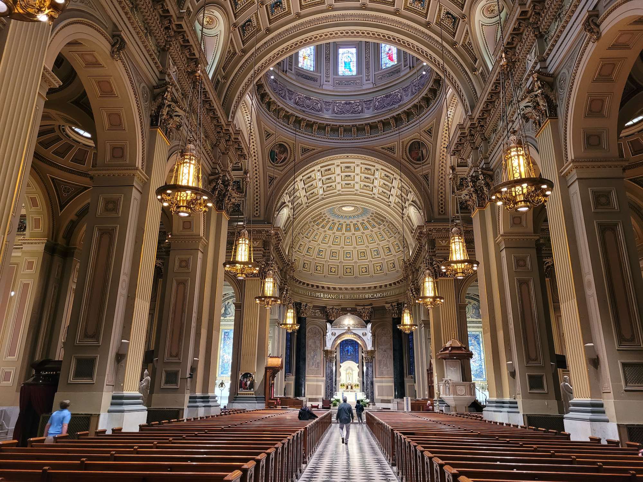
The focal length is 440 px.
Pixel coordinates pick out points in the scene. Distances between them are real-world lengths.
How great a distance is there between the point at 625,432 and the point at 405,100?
1668 centimetres

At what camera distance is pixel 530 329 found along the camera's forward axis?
386 inches

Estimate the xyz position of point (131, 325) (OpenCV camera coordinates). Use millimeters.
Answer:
(-3227, 1438, 7523)

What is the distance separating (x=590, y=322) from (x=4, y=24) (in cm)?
848

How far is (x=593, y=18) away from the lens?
6.61 m

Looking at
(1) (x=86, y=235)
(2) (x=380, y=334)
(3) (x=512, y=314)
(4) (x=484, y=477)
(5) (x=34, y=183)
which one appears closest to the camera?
(4) (x=484, y=477)

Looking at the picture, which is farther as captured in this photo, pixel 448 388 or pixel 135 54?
pixel 448 388

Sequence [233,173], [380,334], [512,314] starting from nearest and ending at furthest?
[512,314], [233,173], [380,334]

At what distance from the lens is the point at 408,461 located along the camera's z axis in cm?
545

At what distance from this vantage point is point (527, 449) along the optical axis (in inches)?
169

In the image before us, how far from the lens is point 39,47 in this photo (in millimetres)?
4742

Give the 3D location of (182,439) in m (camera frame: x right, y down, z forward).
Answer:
(-1.48, 2.12, 4.73)

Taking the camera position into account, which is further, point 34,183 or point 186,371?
point 34,183

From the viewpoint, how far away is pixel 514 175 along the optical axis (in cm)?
635

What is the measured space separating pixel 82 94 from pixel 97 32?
112 inches

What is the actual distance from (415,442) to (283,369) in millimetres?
18714

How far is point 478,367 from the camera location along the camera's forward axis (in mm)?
27594

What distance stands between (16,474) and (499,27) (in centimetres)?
1228

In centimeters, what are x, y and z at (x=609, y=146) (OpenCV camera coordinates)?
(484, -160, 745)

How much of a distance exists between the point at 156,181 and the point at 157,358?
14.4 feet

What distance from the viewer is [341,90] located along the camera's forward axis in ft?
71.1

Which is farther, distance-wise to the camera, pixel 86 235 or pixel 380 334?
pixel 380 334

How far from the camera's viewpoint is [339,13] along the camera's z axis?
13.3 m
